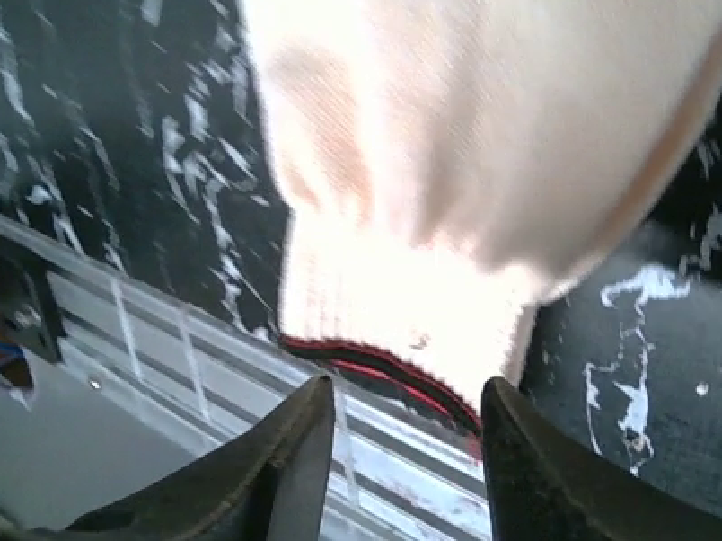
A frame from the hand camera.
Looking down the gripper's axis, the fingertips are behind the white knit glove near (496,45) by 4.7 centimeters.
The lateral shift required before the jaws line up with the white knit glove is 1.8 centimeters right.
